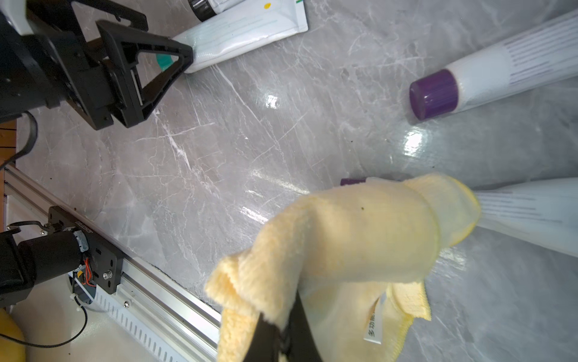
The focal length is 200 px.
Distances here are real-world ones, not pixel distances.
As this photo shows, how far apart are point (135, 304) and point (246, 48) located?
1.211ft

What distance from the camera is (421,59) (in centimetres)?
15.7

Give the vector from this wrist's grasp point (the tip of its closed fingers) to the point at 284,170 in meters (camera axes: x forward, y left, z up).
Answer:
(0.110, -0.001, 0.058)

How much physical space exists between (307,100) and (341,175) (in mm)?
72

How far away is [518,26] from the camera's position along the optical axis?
0.446 ft

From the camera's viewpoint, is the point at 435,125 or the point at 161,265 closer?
the point at 435,125

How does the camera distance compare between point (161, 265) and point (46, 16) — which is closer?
point (46, 16)

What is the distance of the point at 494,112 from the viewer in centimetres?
14.3

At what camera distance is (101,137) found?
12.23 inches

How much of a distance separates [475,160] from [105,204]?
45.8cm

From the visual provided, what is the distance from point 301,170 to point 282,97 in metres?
0.069

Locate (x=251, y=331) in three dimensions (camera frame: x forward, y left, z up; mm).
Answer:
(71, 11, -50)

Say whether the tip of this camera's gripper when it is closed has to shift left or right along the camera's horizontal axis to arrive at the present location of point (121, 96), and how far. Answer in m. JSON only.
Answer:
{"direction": "left", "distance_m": 0.132}

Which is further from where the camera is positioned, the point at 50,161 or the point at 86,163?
the point at 50,161

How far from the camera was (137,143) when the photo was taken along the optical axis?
11.08 inches

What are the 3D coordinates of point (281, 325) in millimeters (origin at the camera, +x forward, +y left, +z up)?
(67, 1, -45)

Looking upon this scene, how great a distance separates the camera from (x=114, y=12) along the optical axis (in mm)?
198

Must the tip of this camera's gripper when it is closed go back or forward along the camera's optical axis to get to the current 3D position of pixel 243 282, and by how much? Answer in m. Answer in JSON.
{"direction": "back", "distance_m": 0.023}

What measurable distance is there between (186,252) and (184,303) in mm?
68

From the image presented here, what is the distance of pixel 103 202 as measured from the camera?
1.055ft

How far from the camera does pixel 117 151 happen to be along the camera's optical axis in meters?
0.299

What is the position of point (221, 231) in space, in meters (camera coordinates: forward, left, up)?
(0.239, 0.073, -0.059)

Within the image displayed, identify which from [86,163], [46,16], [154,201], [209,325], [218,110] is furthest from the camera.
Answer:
[86,163]

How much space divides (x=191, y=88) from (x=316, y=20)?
0.505ft

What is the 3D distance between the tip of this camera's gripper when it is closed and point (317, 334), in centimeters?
3.1

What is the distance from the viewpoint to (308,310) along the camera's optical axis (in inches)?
3.72

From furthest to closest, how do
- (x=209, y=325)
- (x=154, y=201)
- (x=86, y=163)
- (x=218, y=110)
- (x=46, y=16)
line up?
(x=86, y=163) → (x=154, y=201) → (x=209, y=325) → (x=218, y=110) → (x=46, y=16)
